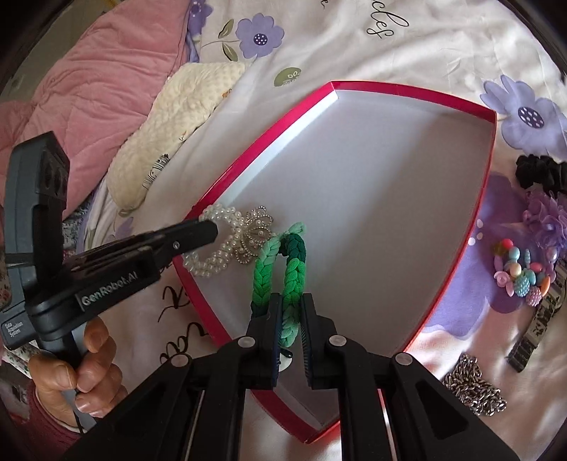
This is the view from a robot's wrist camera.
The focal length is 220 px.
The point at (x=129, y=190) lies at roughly 318 mm from the camera.
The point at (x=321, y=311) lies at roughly 129 mm from the camera.
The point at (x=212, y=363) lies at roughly 68 mm from the camera.
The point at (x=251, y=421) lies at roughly 95 mm from the camera.
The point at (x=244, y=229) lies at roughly 185 mm from the camera.
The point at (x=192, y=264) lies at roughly 175 mm from the camera.
